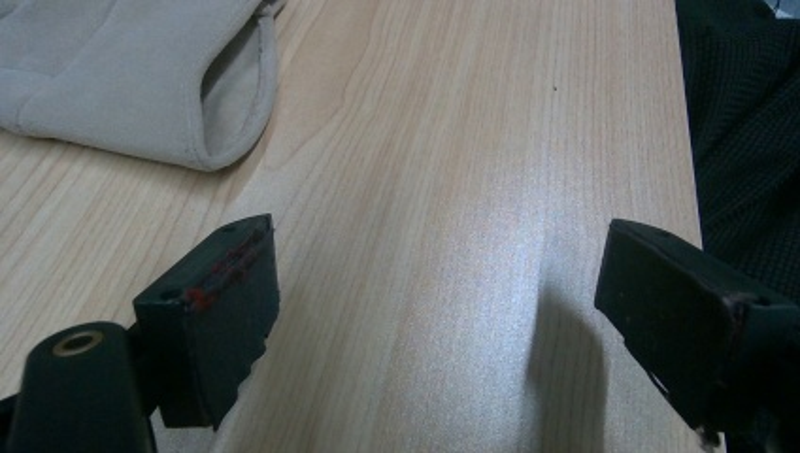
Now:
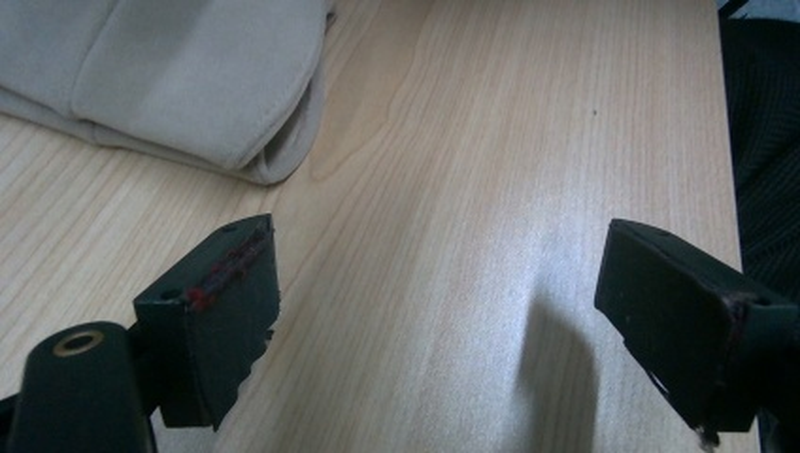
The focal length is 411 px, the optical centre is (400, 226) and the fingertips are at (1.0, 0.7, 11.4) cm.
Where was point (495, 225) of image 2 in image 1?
[456, 206]
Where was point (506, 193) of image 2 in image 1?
[467, 173]
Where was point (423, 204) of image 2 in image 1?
[383, 189]
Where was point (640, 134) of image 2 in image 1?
[600, 109]
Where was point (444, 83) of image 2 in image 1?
[401, 65]
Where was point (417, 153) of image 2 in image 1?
[375, 137]
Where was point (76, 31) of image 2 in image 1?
out of view
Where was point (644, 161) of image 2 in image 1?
[605, 135]
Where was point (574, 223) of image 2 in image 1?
[536, 201]
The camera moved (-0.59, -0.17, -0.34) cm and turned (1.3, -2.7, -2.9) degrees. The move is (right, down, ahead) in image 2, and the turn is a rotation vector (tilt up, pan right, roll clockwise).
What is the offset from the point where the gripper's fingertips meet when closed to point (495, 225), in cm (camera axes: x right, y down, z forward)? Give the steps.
In image 1: (456, 206)
Lens distortion: small
Corrected for the turn = (456, 206) rotated by (-1.3, 2.7, 2.9) degrees = (477, 219)
Shift in x = 477 − 495 = -18 px
Pixels from centre = 477 − 400 = 77 px
Depth = (focal length × move right − pixels from centre × move ahead) ÷ shift = (411 × (-0.59) − 77 × (-0.34)) ÷ (-18) = (-242.49 − (-26.18)) ÷ (-18) = -216.31 ÷ (-18) = 12.0 cm
Right of the camera = (x − centre x) × depth ÷ focal length = (495 − 400) × 12.0 ÷ 411 = 2.8 cm
Down from the camera = (y − centre y) × depth ÷ focal length = (225 − 226) × 12.0 ÷ 411 = 0.0 cm
From the fingertips = (right, down, depth) − fingertips = (2.8, 0.0, 12.0) − (1.0, 0.7, 11.4) = (1.8, -0.7, 0.6) cm
Between the fingers? maybe
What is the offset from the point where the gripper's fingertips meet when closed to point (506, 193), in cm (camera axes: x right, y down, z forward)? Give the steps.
In image 1: (467, 173)
Lens distortion: small
Corrected for the turn = (467, 173) rotated by (-1.3, 2.7, 2.9) degrees = (489, 186)
Shift in x = 489 − 506 = -17 px
Pixels from centre = 489 − 400 = 89 px
Depth = (focal length × move right − pixels from centre × move ahead) ÷ shift = (411 × (-0.59) − 89 × (-0.34)) ÷ (-17) = (-242.49 − (-30.26)) ÷ (-17) = -212.23 ÷ (-17) = 12.5 cm
Right of the camera = (x − centre x) × depth ÷ focal length = (506 − 400) × 12.5 ÷ 411 = 3.2 cm
Down from the camera = (y − centre y) × depth ÷ focal length = (193 − 226) × 12.5 ÷ 411 = -1.0 cm
From the fingertips = (right, down, depth) − fingertips = (3.2, -1.0, 12.5) − (1.0, 0.7, 11.4) = (2.2, -1.7, 1.1) cm
Between the fingers? no
